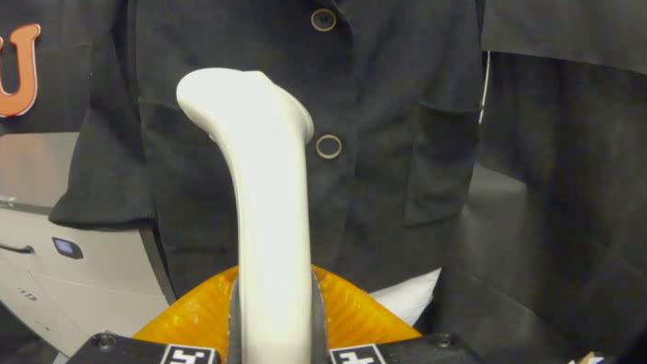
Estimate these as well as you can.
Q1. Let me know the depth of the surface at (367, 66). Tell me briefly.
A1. The depth is 9.3 inches.

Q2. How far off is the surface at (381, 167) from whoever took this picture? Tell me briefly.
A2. Roughly 10.4 inches from the viewpoint.

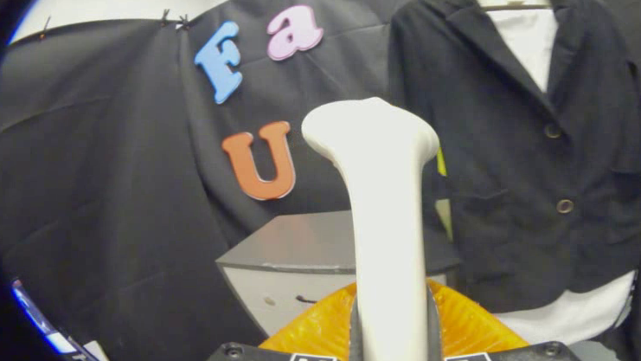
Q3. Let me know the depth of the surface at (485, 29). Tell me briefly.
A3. The depth is 10.7 inches.

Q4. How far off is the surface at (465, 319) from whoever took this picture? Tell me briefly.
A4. Roughly 3.4 inches from the viewpoint.

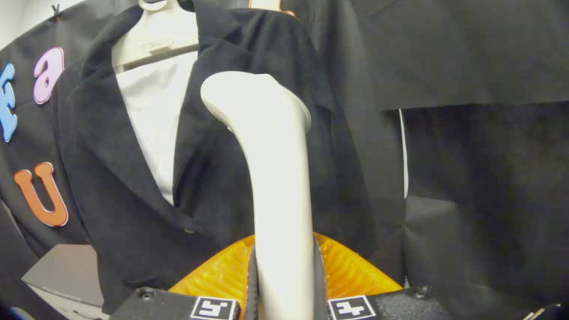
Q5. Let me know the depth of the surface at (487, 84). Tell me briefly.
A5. The depth is 14.0 inches.

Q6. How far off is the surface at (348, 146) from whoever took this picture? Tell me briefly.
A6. Roughly 10.4 inches from the viewpoint.

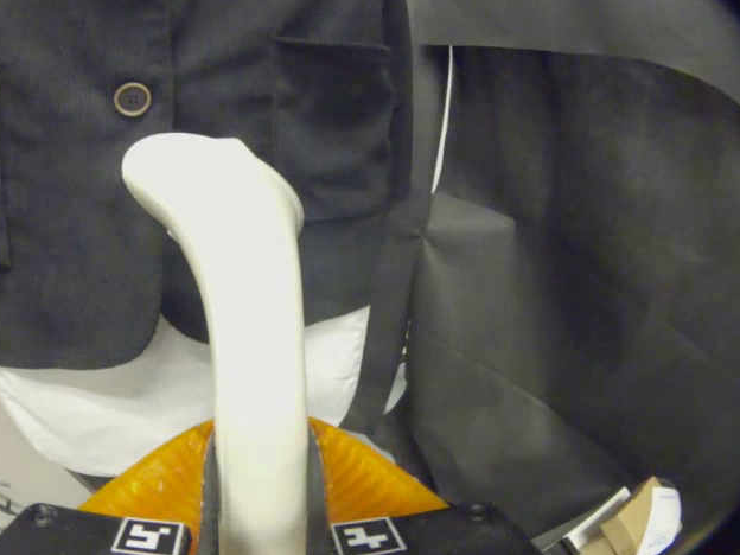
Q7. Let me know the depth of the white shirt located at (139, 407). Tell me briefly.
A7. The depth is 9.1 inches.

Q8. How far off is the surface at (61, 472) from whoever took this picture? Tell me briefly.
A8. Roughly 12.2 inches from the viewpoint.

